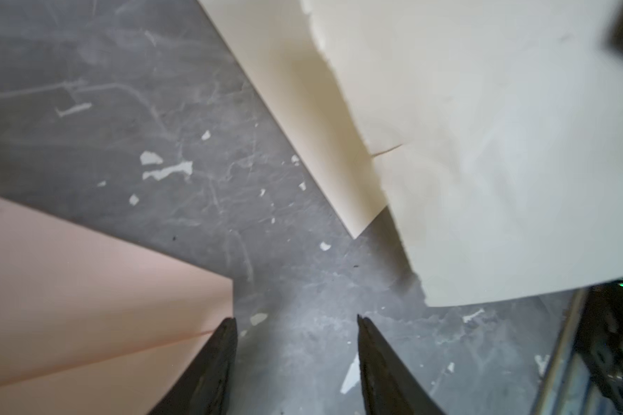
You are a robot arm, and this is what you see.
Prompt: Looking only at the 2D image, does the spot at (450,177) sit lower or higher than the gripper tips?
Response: higher

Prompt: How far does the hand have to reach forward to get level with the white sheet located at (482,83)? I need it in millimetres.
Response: 27 mm

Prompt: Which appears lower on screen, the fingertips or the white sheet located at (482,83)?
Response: the fingertips

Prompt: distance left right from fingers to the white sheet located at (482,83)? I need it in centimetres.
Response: 6.5 cm right

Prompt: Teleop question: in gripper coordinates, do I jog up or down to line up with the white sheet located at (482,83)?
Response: up

